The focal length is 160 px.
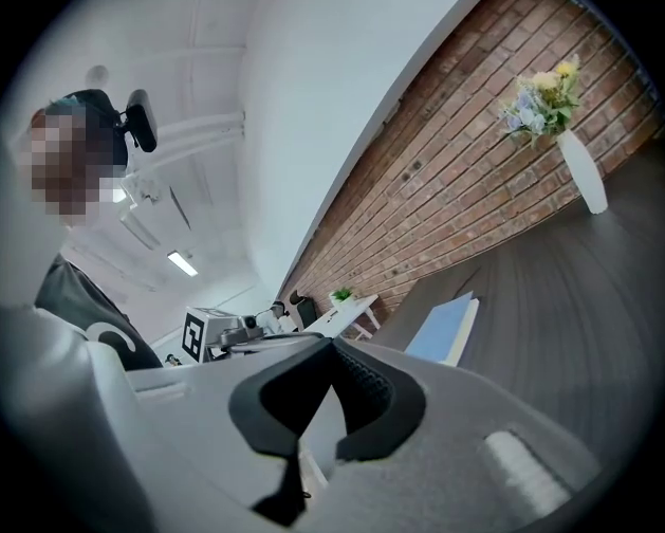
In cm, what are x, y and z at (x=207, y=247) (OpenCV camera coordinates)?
(-270.6, -39.3, 295.5)

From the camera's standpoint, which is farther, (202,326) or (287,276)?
(287,276)

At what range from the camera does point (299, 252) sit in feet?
5.069

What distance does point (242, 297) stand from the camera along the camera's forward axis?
4.000 meters

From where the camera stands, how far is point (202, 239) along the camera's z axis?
2635 millimetres

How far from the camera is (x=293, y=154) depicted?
880 millimetres

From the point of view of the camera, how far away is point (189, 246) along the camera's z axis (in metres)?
2.483

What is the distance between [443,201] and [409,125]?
1.114 feet

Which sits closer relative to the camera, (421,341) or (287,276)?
(421,341)

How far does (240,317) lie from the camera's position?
0.205 m

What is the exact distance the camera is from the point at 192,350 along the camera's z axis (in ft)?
0.485

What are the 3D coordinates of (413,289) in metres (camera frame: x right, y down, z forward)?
(0.391, 0.110, 0.719)

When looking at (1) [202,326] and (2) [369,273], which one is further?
(2) [369,273]

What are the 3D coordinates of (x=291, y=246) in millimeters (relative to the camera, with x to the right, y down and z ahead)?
(-407, -193, 1544)

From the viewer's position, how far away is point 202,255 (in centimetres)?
302.8

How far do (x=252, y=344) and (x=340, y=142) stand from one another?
79.2 centimetres

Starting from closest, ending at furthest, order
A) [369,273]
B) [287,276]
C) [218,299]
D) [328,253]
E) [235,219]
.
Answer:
[369,273]
[328,253]
[287,276]
[235,219]
[218,299]

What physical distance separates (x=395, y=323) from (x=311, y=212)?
827 millimetres

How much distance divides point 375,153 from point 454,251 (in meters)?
0.569

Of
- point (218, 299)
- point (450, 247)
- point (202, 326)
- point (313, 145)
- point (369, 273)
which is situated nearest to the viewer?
point (202, 326)

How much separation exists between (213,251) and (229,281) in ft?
3.572

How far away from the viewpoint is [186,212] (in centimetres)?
189.9

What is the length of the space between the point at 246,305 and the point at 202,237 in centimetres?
214.5
